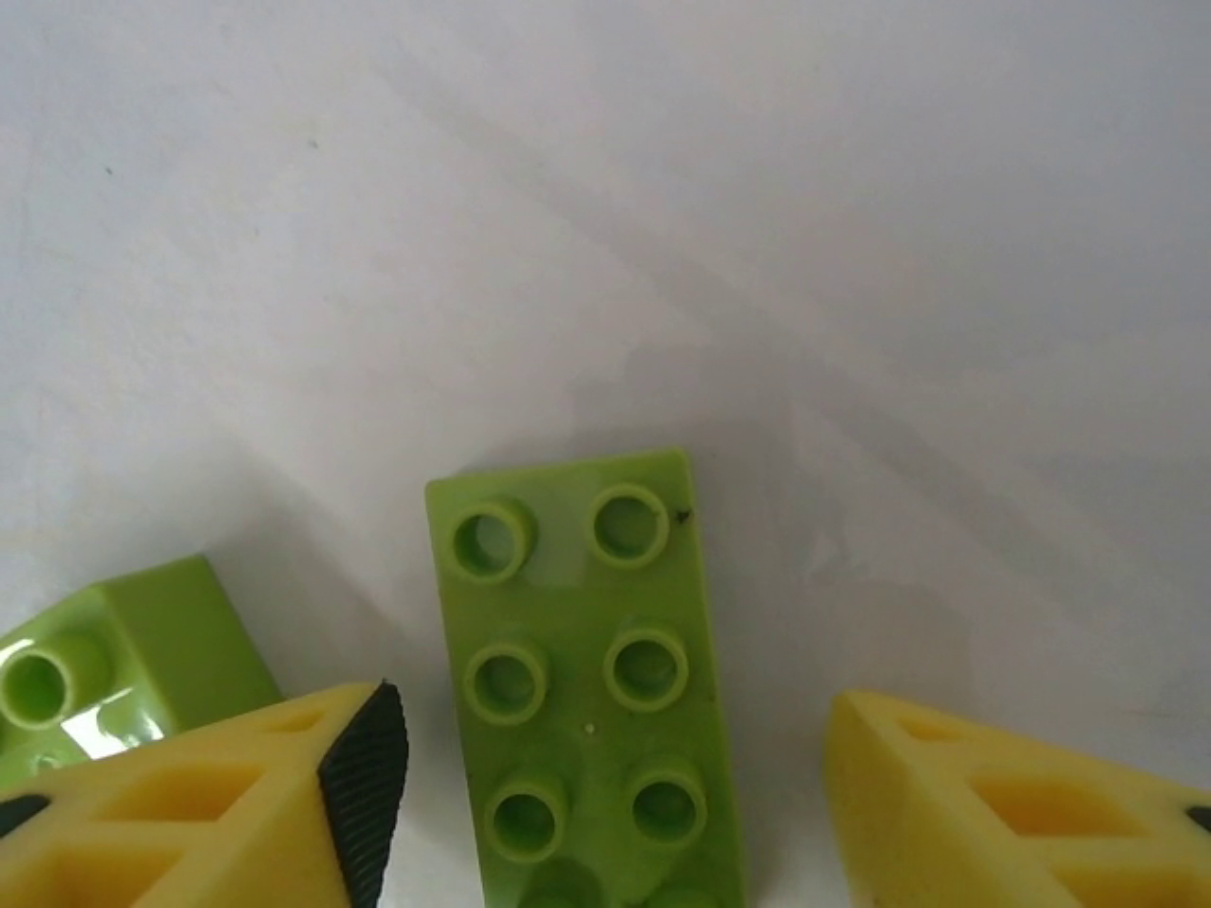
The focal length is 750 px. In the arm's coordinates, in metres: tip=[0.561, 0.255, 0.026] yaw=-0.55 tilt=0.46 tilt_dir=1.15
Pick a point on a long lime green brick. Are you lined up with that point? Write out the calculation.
Long lime green brick: at (570, 562)
Spot straight below the gripper: (612, 719)
Gap right in the image ~ -0.004 m
Gap up in the image ~ 0.021 m
Image right, in the arm's axes = (cos(yaw), sin(yaw)) = (cos(-0.55), sin(-0.55)) = (0.853, -0.523)
Image up, in the arm's axes = (-sin(yaw), cos(yaw)) = (0.523, 0.853)
Move = gap right * image right + gap up * image up = -0.004 * (0.853, -0.523) + 0.021 * (0.523, 0.853) = (0.008, 0.020) m
Goal = tip + move = (0.561, 0.255) + (0.008, 0.020) = (0.569, 0.275) m
Length of the move = sqrt(0.008**2 + 0.020**2) = 0.022 m
Lined up (within 0.02 m)? 0.022 >= 0.02, so no
